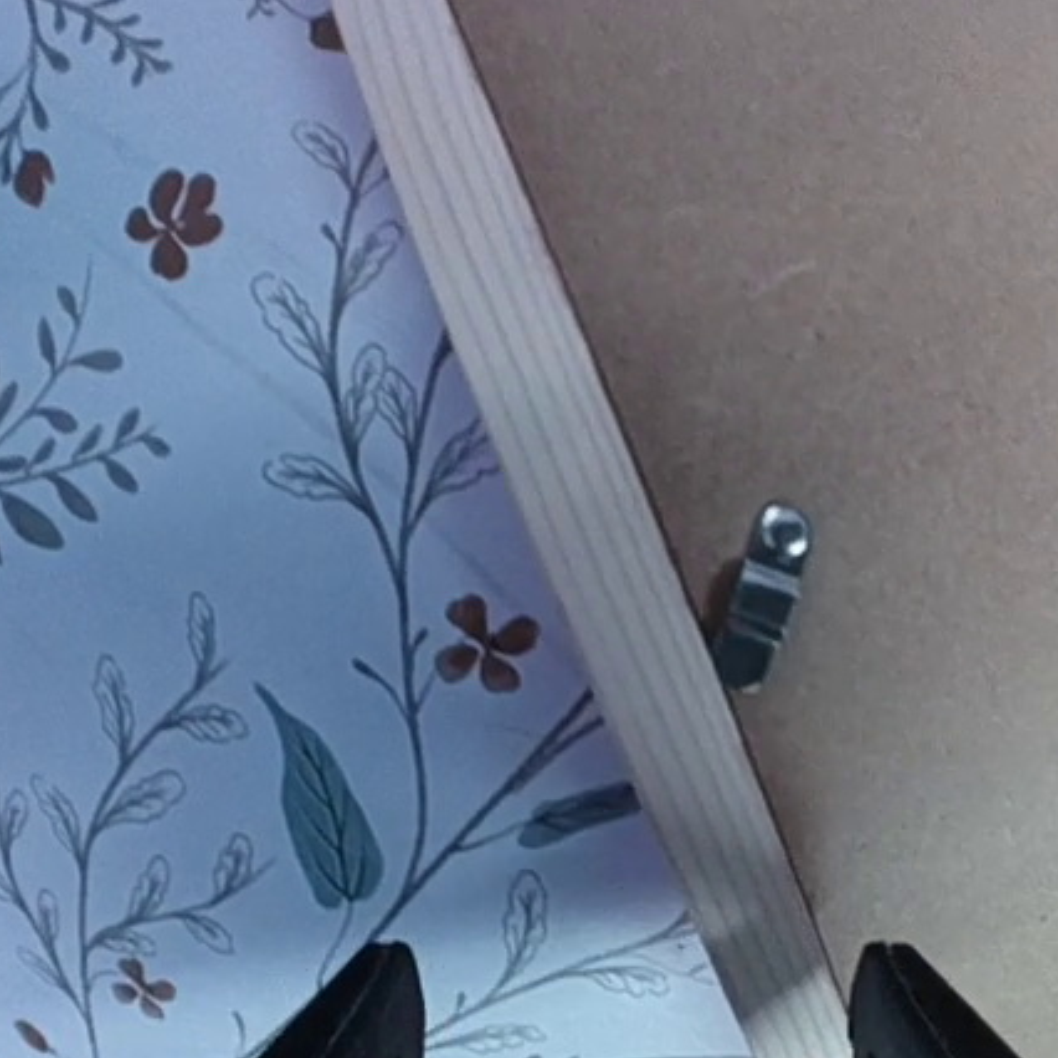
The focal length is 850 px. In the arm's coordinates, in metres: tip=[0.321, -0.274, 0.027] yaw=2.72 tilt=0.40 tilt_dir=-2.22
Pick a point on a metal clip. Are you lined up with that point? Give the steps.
Metal clip: pixel (768, 584)
Where the gripper would land: (622, 900)
Gap right in the picture ≈ 0.019 m
Gap up in the picture ≈ 0.047 m
Picture right, in the arm's axes = (cos(yaw), sin(yaw)) = (cos(2.72), sin(2.72)) = (-0.912, 0.409)
Picture up, in the arm's axes = (-sin(yaw), cos(yaw)) = (-0.409, -0.912)
Move = gap right × picture right + gap up × picture up = 0.019 × (-0.912, 0.409) + 0.047 × (-0.409, -0.912) = (-0.037, -0.035) m
Target = tip + move = (0.321, -0.274) + (-0.037, -0.035) = (0.284, -0.309) m
Length of the move = √((-0.037)² + (-0.035)²) = 0.051 m
Lined up (within 0.02 m)? 0.051 ≥ 0.02, so no
